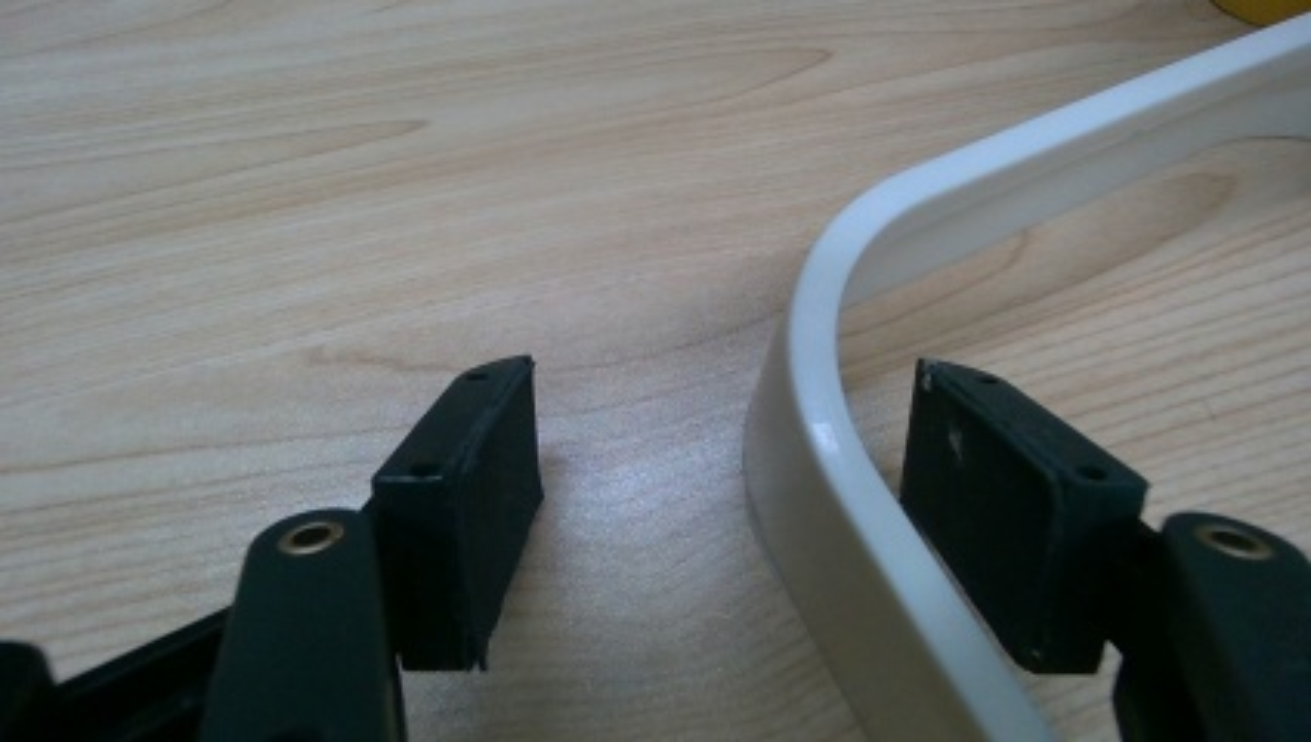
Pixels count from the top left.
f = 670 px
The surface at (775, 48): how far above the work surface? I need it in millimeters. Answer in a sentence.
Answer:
Its height is 0 mm.
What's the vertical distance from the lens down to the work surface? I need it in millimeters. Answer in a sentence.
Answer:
It's 102 mm up.
